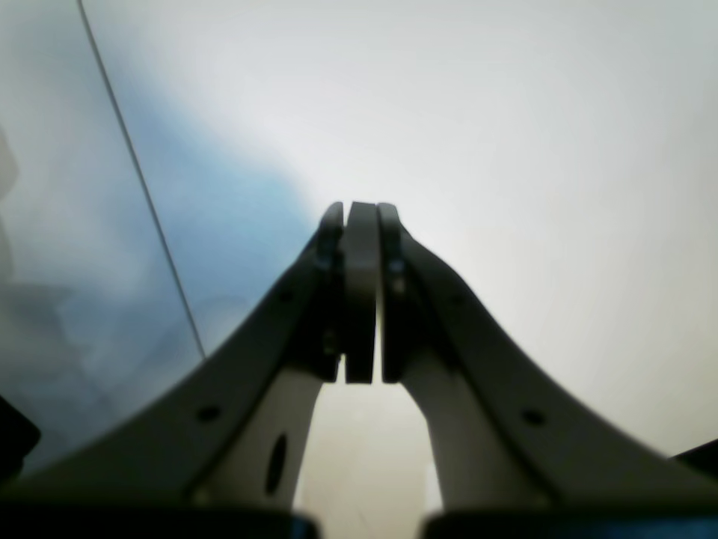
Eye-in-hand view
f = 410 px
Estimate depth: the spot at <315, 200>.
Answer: About 19.4 centimetres.
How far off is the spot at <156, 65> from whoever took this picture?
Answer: About 18.1 centimetres.
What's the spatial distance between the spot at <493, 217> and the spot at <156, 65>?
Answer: About 17.0 centimetres.
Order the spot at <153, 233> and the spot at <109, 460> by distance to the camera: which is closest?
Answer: The spot at <109, 460>.
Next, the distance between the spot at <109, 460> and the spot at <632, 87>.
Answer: About 25.9 centimetres.
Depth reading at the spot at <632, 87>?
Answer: About 20.6 centimetres.
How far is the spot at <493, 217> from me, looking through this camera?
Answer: About 20.4 centimetres.
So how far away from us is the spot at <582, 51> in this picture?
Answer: About 20.1 centimetres.
